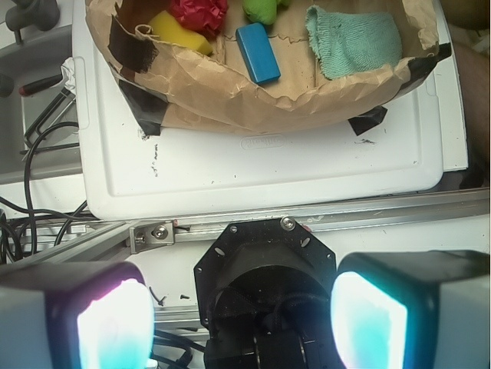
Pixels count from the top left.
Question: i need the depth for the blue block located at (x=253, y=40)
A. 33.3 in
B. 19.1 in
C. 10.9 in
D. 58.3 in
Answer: C

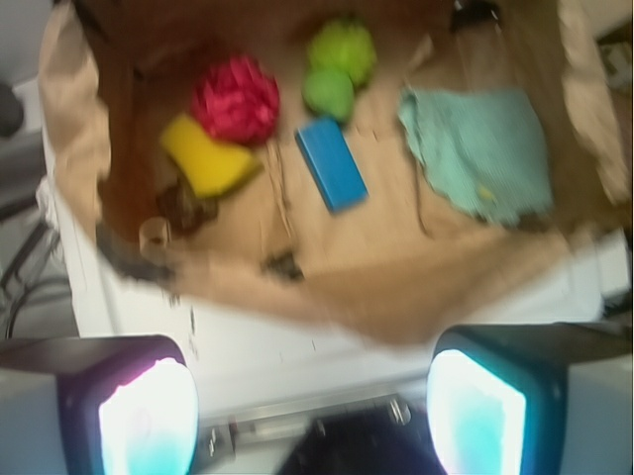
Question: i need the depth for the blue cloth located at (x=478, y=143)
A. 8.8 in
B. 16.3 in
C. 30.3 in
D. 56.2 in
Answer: A

